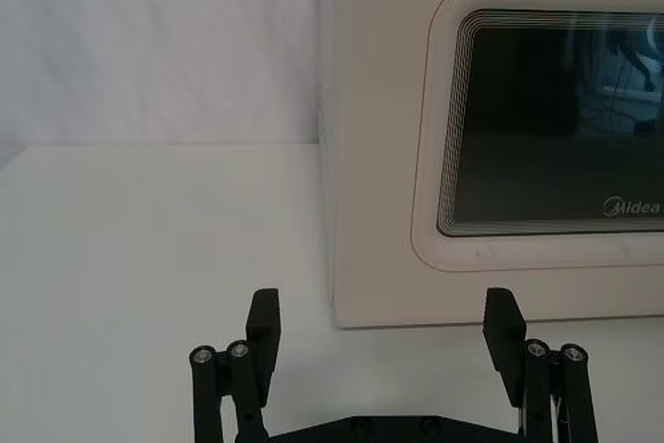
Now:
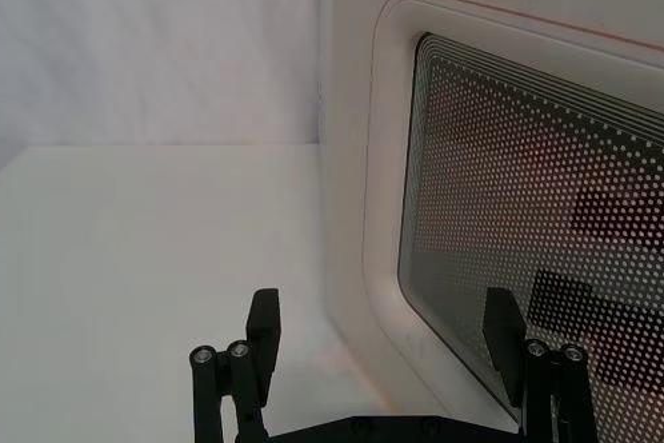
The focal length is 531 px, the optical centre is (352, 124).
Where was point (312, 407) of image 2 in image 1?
[312, 407]
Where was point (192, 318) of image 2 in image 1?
[192, 318]
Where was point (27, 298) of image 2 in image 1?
[27, 298]
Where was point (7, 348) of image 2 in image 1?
[7, 349]
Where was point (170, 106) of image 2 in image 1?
[169, 105]
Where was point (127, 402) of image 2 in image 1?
[127, 402]
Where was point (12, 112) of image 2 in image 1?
[11, 112]
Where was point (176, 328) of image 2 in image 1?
[176, 329]
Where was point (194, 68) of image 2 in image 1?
[193, 68]
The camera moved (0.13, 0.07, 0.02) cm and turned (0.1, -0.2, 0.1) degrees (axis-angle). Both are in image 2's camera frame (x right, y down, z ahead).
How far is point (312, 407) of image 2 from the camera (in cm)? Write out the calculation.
Same point in image 1: (312, 407)
Lens distortion: small
Corrected for the turn = (312, 407) rotated by (-0.1, 0.2, -0.1) degrees = (314, 408)
Parallax in x = 314 − 312 = 2 px, too small to triangulate
Depth by eye ≈ 28.7 cm
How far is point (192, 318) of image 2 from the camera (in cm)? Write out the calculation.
Same point in image 1: (192, 318)
Lens distortion: small
Corrected for the turn = (192, 318) rotated by (-0.1, 0.2, -0.1) degrees = (194, 319)
Parallax in x = 194 − 192 = 2 px, too small to triangulate
Depth by eye ≈ 34.0 cm
